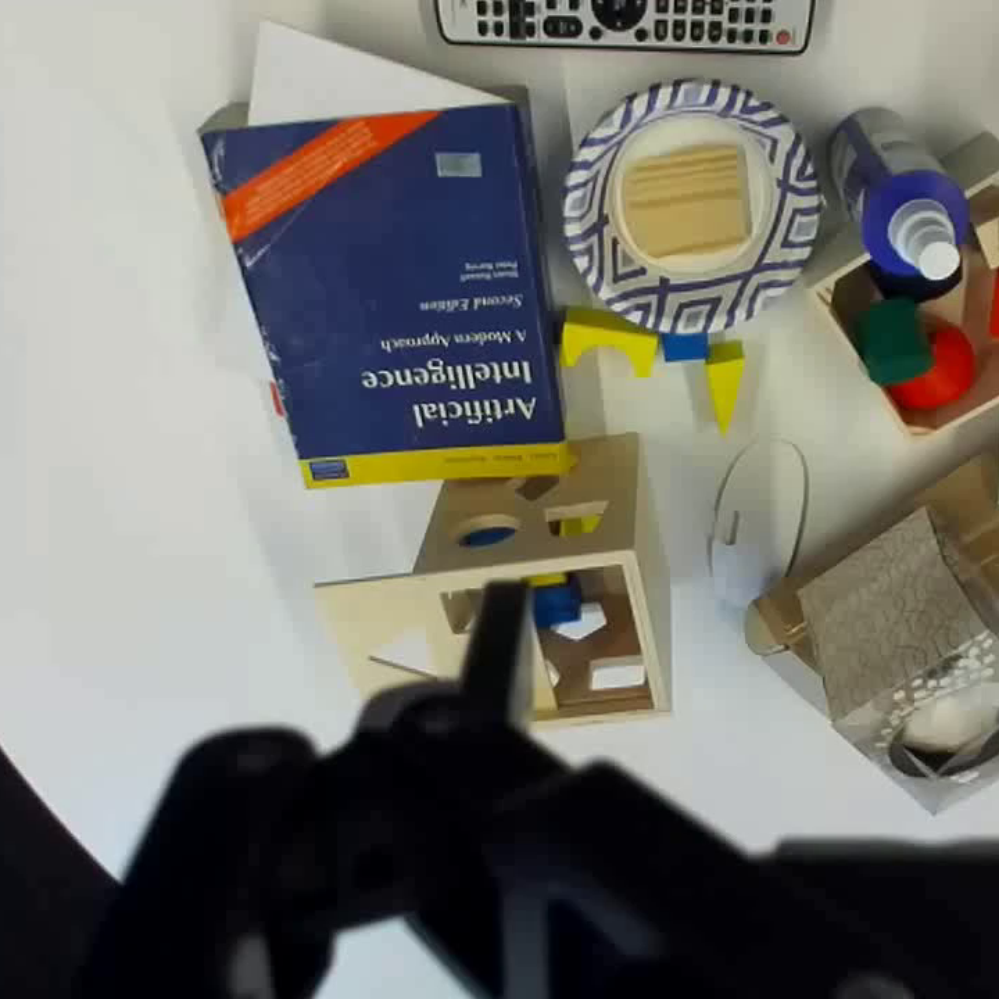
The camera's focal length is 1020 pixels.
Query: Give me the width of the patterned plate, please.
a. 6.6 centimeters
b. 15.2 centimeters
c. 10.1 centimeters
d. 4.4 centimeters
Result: b
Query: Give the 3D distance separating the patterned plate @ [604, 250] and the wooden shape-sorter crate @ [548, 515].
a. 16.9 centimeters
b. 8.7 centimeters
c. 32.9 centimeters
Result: a
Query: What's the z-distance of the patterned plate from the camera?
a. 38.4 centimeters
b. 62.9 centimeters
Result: b
